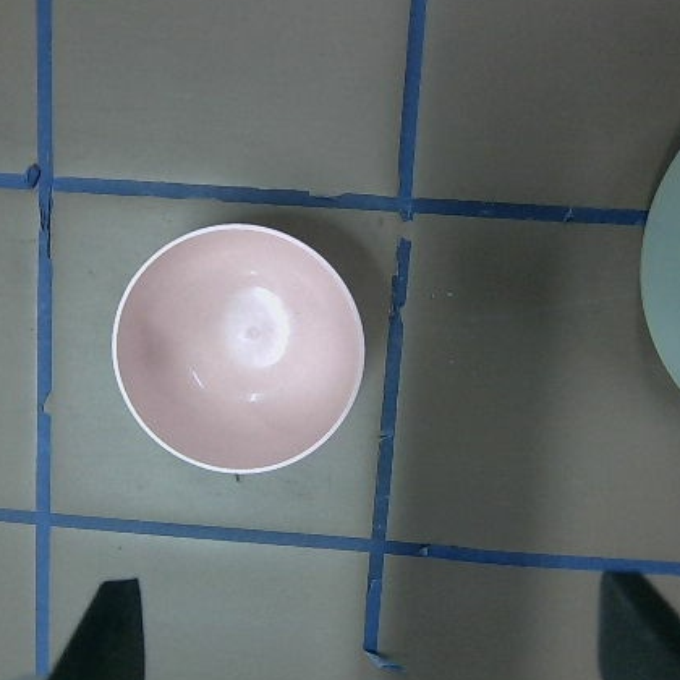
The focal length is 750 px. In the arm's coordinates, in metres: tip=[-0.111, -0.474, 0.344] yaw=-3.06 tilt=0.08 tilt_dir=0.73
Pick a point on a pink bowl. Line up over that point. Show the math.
Pink bowl: pixel (240, 334)
Going straight down, the gripper lands at: (358, 349)
Gap right in the picture ≈ -0.078 m
Gap up in the picture ≈ 0.000 m
Picture right, in the arm's axes = (cos(yaw), sin(yaw)) = (cos(-3.06), sin(-3.06)) = (-0.997, -0.082)
Picture up, in the arm's axes = (-sin(yaw), cos(yaw)) = (0.082, -0.997)
Move = gap right × picture right + gap up × picture up = -0.078 × (-0.997, -0.082) + 0.000 × (0.082, -0.997) = (0.078, 0.006) m
New position = tip + move = (-0.111, -0.474) + (0.078, 0.006) = (-0.033, -0.468) m
Length of the move = √(0.078² + 0.006²) = 0.078 m
Lined up before moving (within 0.02 m)? 0.078 ≥ 0.02, so no
